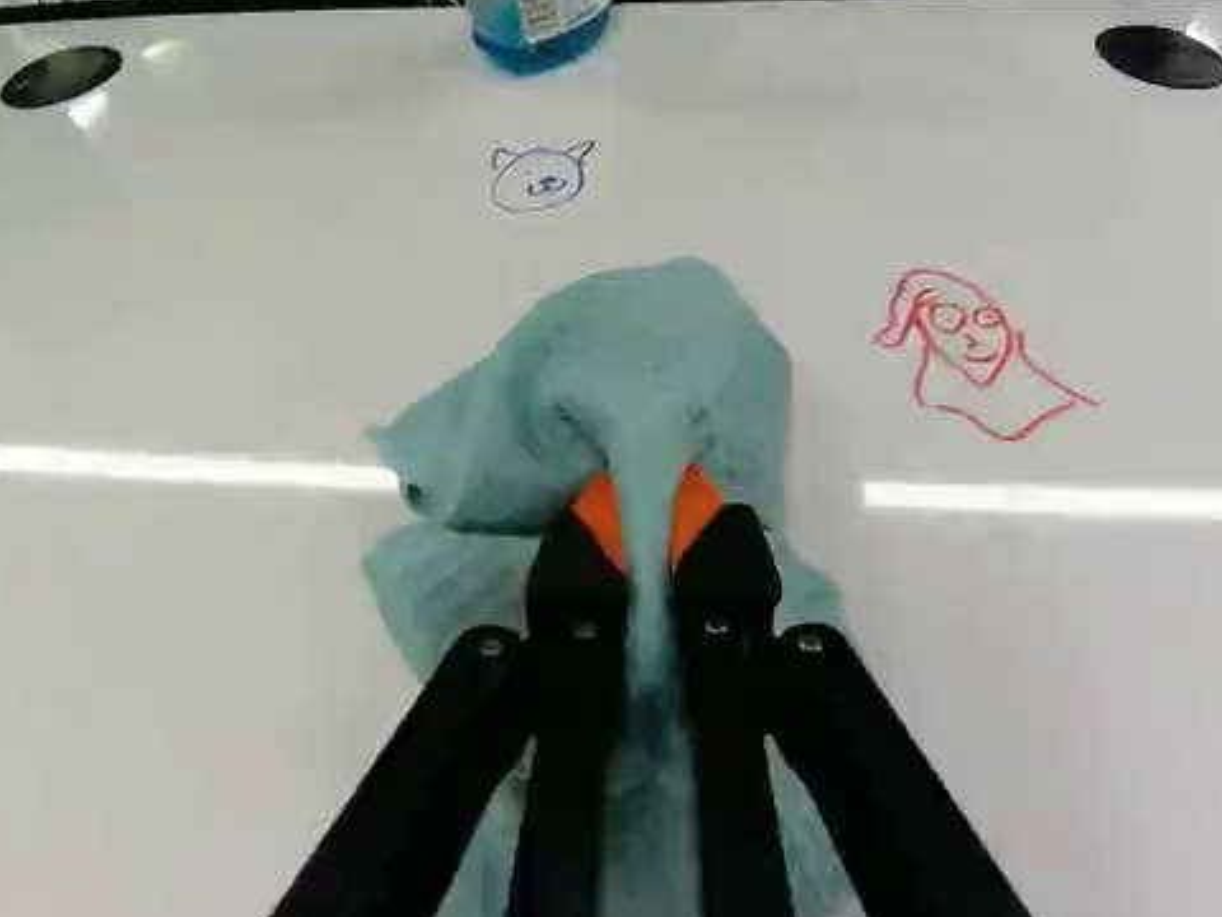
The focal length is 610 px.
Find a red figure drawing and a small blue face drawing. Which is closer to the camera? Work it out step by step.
Red figure drawing: at (983, 355), depth ≈ 28.4 cm
Small blue face drawing: at (543, 177), depth ≈ 37.1 cm
Comparison: 28.4 < 37.1
Closer: red figure drawing
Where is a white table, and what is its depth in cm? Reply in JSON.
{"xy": [141, 643], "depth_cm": 21.5}
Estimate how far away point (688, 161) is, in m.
0.376
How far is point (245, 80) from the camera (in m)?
0.446
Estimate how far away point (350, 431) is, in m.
0.268
